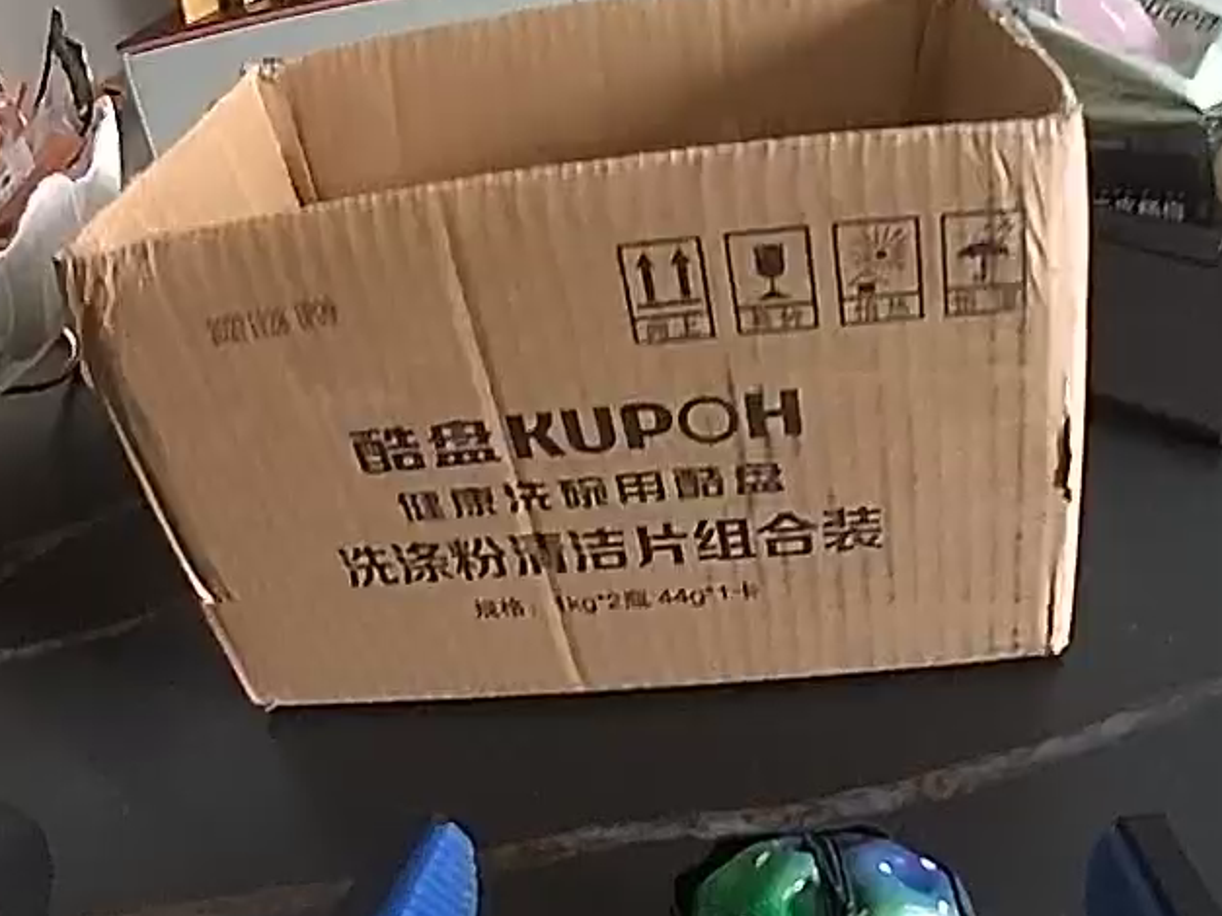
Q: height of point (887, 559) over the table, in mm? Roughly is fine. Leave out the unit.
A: 44
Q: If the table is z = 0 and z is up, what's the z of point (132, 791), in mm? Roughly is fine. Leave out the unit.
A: 0
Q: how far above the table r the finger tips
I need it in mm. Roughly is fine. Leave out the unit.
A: 126
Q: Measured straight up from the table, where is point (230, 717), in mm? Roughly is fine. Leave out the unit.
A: 0
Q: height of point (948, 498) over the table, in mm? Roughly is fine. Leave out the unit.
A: 61
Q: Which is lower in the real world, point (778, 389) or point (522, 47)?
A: point (778, 389)
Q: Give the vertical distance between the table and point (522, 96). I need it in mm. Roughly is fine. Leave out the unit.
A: 127
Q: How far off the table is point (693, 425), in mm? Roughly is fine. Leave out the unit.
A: 89
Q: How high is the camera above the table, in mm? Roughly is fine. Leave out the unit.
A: 234
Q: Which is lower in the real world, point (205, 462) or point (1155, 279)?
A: point (1155, 279)
